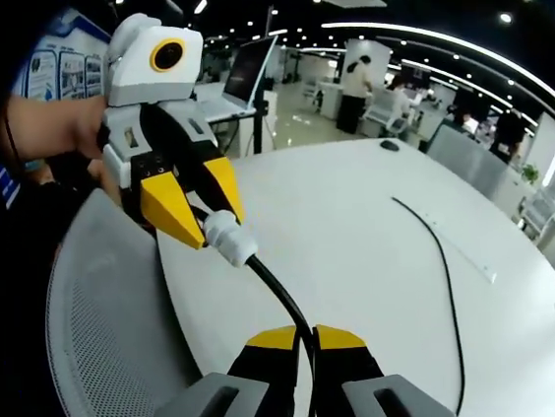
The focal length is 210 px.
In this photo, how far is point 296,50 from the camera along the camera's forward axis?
4693 mm

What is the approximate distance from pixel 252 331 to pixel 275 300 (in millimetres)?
60

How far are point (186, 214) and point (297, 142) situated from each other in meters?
2.971

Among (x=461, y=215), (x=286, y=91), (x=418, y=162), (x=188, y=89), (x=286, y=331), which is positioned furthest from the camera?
(x=286, y=91)

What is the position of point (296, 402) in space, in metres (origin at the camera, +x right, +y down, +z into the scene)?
(0.015, 0.230, 0.167)

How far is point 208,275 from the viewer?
314 mm

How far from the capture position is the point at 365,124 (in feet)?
10.301

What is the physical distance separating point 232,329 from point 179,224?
21.0 centimetres

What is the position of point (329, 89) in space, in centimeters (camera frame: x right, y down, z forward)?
(98.2, -246.2, 367.0)

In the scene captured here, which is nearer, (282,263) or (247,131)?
(282,263)

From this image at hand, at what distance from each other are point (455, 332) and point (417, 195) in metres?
0.442

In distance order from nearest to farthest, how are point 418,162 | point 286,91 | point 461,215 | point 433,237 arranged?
point 433,237, point 461,215, point 418,162, point 286,91

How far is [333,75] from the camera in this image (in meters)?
4.824

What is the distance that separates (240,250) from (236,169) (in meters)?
0.508

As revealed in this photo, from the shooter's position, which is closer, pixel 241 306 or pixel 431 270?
pixel 241 306

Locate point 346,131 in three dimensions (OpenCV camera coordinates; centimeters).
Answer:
(121.5, -140.9, 343.4)

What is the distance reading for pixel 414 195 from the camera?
21.38 inches

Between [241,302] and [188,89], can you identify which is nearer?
[188,89]

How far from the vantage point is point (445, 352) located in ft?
0.618

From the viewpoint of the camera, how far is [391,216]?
45.4cm

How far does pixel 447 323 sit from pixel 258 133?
32.41 inches

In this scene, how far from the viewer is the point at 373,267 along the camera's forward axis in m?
0.335

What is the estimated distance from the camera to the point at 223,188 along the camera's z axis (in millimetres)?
133
